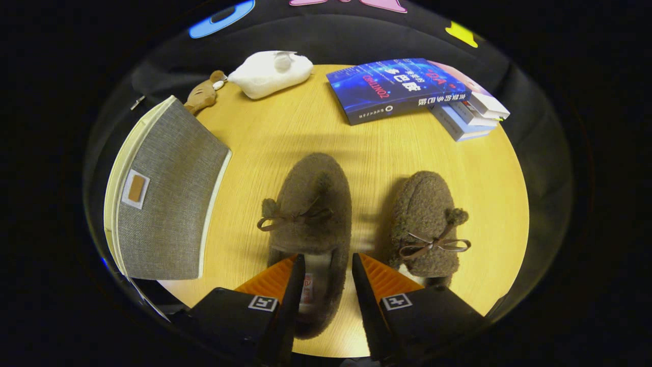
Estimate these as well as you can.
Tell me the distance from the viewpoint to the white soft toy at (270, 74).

24.5 centimeters.

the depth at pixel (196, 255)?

19.3 centimeters.

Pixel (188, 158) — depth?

16.7 centimeters.

